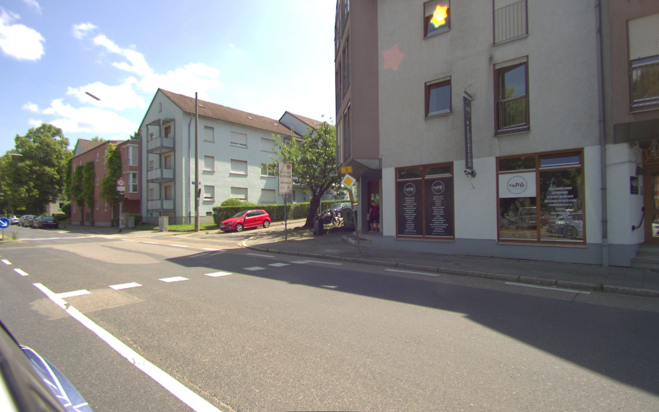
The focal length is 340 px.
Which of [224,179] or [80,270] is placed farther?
[224,179]

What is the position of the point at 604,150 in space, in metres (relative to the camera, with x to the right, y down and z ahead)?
(7.22, -1.35, 8.84)

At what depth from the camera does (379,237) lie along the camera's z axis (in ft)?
43.3

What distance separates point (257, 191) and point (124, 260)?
26.2 metres

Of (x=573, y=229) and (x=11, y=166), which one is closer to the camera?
(x=573, y=229)

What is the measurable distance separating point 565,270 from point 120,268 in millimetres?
11204

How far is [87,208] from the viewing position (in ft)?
134

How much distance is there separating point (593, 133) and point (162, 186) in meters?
32.9

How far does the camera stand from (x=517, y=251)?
10180 mm

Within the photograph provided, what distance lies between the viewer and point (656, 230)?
9249mm

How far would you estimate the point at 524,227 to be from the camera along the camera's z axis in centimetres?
1054

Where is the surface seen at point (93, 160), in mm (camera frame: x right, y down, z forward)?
(-27901, -5163, 41319)

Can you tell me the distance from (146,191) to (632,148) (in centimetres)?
3426

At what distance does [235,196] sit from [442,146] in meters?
26.7

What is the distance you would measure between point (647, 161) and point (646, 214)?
1.40 meters

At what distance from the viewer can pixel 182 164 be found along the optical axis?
30.6m

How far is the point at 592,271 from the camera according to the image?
7.95 metres

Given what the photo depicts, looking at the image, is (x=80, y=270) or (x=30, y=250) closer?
(x=80, y=270)

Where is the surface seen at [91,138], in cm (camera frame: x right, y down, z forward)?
(-4621, -1269, 6781)

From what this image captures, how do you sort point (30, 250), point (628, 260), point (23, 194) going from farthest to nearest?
point (23, 194)
point (30, 250)
point (628, 260)

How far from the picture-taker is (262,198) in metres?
37.5

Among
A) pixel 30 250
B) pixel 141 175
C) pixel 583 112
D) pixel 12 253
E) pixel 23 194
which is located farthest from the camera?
pixel 23 194

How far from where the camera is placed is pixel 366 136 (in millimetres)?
13198
